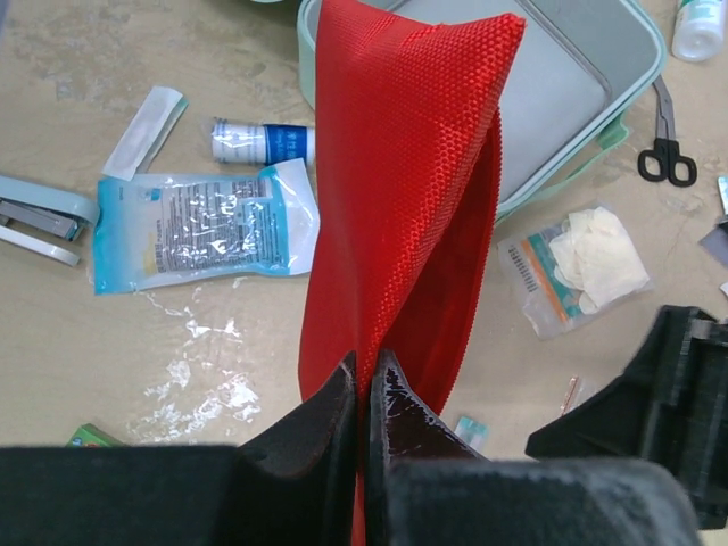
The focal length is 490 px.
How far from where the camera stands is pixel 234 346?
1.272ft

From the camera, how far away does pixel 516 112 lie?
448mm

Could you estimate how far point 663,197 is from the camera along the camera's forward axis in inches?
17.98

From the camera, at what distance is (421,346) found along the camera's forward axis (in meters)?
0.162

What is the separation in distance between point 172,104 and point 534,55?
0.334m

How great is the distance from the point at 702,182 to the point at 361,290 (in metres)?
0.495

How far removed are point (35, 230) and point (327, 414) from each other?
0.374m

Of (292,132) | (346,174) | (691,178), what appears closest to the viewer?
(346,174)

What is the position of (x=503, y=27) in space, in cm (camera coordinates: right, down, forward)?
(2.6, -4.5, 8.8)

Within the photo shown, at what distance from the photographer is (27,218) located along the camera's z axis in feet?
1.216

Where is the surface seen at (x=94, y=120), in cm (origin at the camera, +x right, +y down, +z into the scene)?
(-22.0, -12.5, 41.5)

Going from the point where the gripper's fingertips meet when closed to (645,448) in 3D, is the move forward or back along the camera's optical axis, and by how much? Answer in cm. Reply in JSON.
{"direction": "forward", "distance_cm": 7.5}

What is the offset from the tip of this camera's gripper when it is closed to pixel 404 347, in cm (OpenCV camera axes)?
(1.1, -0.2, 1.3)

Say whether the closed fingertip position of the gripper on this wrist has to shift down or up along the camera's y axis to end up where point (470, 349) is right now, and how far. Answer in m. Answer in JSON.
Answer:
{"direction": "down", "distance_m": 0.038}

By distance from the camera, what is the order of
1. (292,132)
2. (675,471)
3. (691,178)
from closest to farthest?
(675,471) → (292,132) → (691,178)

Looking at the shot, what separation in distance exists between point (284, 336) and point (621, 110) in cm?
32.2

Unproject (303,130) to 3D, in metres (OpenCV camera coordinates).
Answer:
(-0.048, -0.115, 0.400)

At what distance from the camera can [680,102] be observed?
1.588 feet

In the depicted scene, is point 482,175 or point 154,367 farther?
point 154,367

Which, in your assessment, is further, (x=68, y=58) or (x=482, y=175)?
(x=68, y=58)

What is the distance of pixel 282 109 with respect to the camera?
1.422 feet

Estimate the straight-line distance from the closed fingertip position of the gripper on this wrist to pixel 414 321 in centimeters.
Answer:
2.0

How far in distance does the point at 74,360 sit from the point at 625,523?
41.7cm

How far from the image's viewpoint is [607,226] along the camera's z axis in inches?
16.89

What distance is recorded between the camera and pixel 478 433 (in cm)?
39.0

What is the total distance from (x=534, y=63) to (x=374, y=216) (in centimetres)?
42.7

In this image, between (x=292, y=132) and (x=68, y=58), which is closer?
(x=292, y=132)
